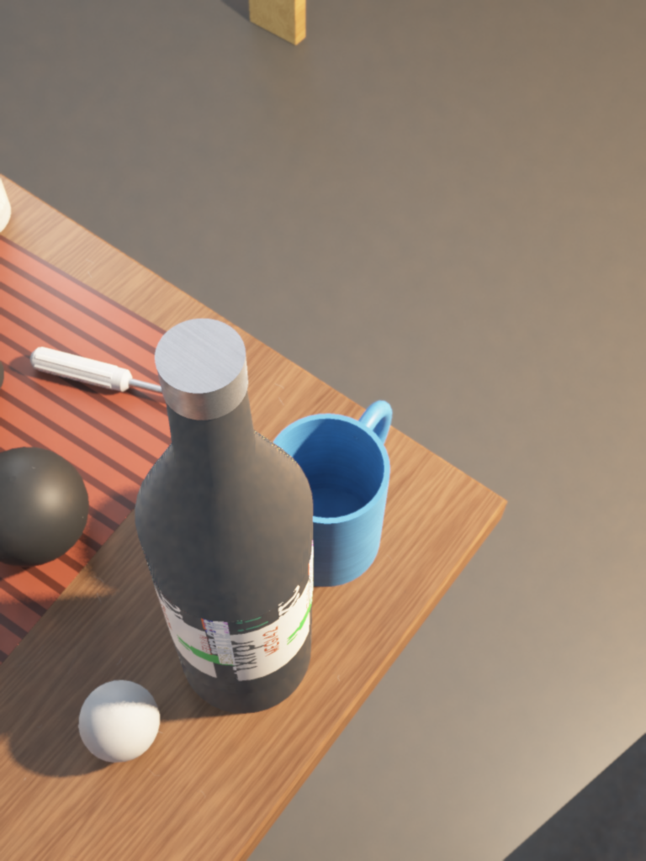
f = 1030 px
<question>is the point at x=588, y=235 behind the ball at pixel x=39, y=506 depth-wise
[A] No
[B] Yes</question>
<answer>B</answer>
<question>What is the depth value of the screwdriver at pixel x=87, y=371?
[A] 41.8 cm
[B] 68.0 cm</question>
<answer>B</answer>
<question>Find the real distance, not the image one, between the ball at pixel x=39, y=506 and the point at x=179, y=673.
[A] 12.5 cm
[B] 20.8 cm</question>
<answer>A</answer>
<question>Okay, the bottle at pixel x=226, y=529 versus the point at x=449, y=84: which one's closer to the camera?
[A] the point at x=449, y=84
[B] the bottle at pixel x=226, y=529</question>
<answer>B</answer>
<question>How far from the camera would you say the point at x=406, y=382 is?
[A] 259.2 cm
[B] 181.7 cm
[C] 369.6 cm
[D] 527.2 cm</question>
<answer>B</answer>
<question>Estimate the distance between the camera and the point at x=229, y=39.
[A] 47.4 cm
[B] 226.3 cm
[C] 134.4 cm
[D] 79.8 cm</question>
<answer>B</answer>
